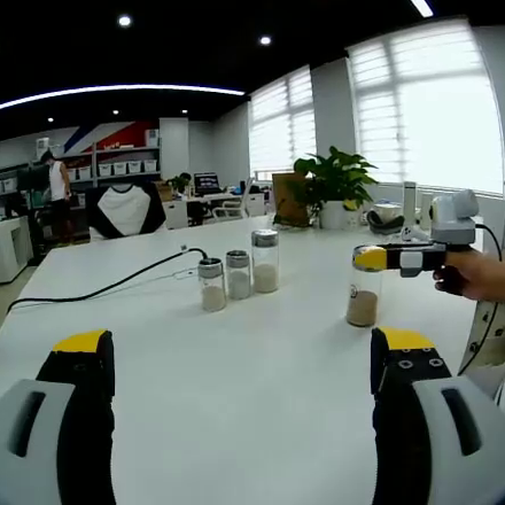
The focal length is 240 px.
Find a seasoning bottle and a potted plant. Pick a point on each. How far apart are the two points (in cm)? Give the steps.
Seasoning bottle: pixel (265, 253), depth ≈ 46.5 cm
Potted plant: pixel (336, 178), depth ≈ 95.6 cm
Difference in the image plane ≈ 43.3 cm
Depth difference = 95.6 − 46.5 = 49.1 cm
Straight-line distance = √(difference in the image plane² + depth difference²) = √(43.3² + 49.1²) = 65.5 cm
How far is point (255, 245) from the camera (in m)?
0.470
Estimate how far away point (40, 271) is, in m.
0.572
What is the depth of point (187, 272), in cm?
60.2
